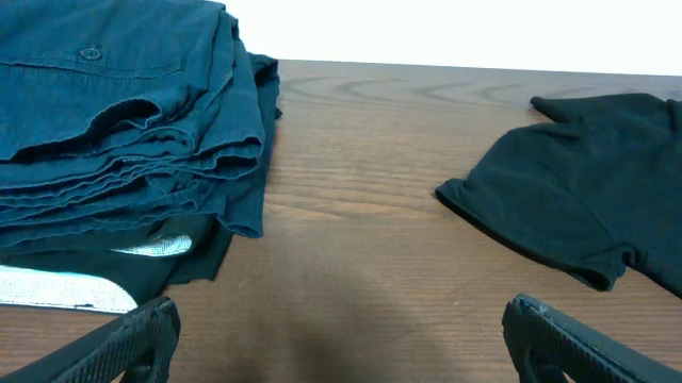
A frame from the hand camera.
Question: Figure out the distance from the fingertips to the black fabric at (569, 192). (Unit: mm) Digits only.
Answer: 331

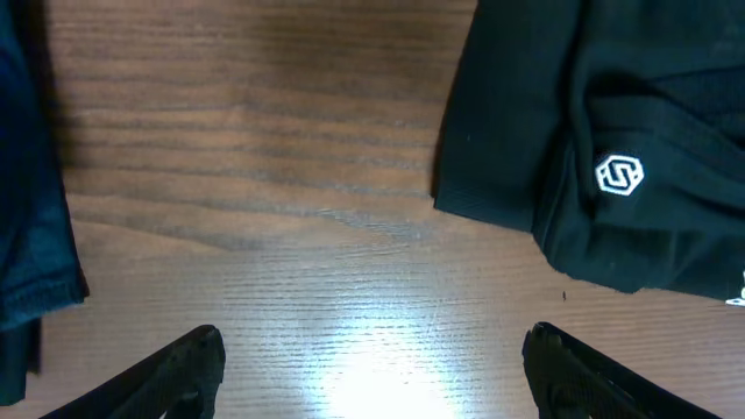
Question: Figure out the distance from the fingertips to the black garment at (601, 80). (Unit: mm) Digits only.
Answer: 163

